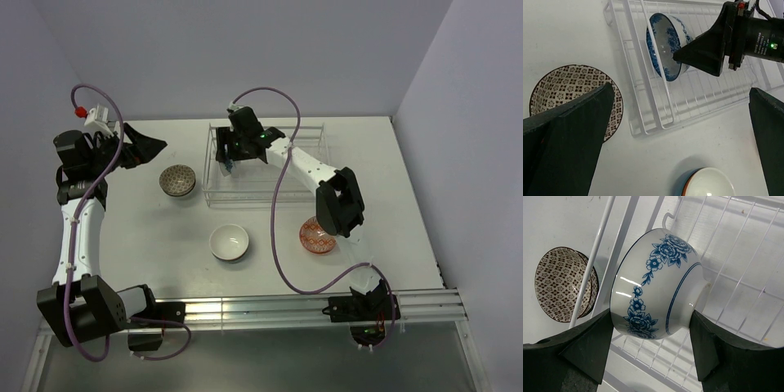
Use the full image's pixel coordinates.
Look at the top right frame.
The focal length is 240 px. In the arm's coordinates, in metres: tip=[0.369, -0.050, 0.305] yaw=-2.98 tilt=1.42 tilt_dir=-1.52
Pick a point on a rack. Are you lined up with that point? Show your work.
Rack: pixel (648, 117)
Spot straight below the gripper: (574, 150)
Gap right in the image: about 0.117 m
Gap up in the image: about 0.073 m
Image right, in the arm's axes = (cos(yaw), sin(yaw)) = (cos(-2.98), sin(-2.98)) = (-0.987, -0.161)
Image up, in the arm's axes = (-sin(yaw), cos(yaw)) = (0.161, -0.987)
Move = gap right * image right + gap up * image up = 0.117 * (-0.987, -0.161) + 0.073 * (0.161, -0.987) = (-0.104, -0.091) m
Goal = tip + move = (0.369, -0.050) + (-0.104, -0.091) = (0.265, -0.141) m
Distance to move = sqrt((-0.104)^2 + (-0.091)^2) = 0.138 m
Lined up (within 0.02 m)? 0.138 >= 0.02, so no
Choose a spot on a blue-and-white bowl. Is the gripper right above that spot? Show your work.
Blue-and-white bowl: pixel (665, 45)
Spot straight below the gripper: (574, 150)
Gap right in the image: about 0.085 m
Gap up in the image: about 0.167 m
Image right, in the arm's axes = (cos(yaw), sin(yaw)) = (cos(-2.98), sin(-2.98)) = (-0.987, -0.161)
Image up, in the arm's axes = (-sin(yaw), cos(yaw)) = (0.161, -0.987)
Move = gap right * image right + gap up * image up = 0.085 * (-0.987, -0.161) + 0.167 * (0.161, -0.987) = (-0.057, -0.179) m
Goal = tip + move = (0.369, -0.050) + (-0.057, -0.179) = (0.312, -0.229) m
Distance to move = sqrt((-0.057)^2 + (-0.179)^2) = 0.188 m
Lined up (within 0.02 m)? 0.188 >= 0.02, so no
